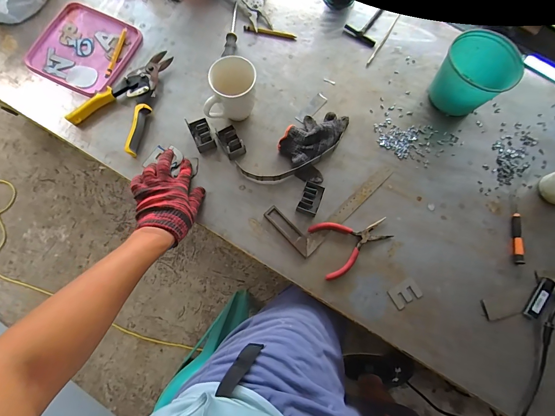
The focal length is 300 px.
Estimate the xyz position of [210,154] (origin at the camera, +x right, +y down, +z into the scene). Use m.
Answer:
(-0.136, -0.108, 0.608)

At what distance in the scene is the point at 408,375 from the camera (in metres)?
1.18

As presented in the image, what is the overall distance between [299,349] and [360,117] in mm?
462

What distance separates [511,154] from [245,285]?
1.00 m

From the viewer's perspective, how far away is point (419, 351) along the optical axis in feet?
1.72

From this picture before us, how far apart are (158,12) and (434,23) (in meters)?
0.64

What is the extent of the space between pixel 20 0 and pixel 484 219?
106.2 centimetres

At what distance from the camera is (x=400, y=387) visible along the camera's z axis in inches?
47.53

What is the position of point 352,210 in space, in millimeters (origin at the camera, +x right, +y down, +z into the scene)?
(144, 4, 579)

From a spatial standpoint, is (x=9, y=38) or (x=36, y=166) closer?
(x=9, y=38)

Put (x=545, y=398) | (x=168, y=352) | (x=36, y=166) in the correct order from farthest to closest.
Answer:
(x=36, y=166) → (x=168, y=352) → (x=545, y=398)

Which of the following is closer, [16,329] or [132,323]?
[16,329]

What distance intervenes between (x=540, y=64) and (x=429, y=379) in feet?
3.69

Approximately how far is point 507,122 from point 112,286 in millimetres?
786

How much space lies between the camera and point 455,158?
611 mm

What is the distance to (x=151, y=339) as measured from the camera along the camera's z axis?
121.7 cm

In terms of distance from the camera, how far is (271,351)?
47.7 centimetres

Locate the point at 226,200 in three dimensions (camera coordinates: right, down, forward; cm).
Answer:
(-9.8, -1.5, 58.2)

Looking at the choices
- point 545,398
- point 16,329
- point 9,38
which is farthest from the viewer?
point 9,38

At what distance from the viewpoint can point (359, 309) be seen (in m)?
0.53

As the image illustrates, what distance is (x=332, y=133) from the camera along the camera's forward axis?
0.58 meters

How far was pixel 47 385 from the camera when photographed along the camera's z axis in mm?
302
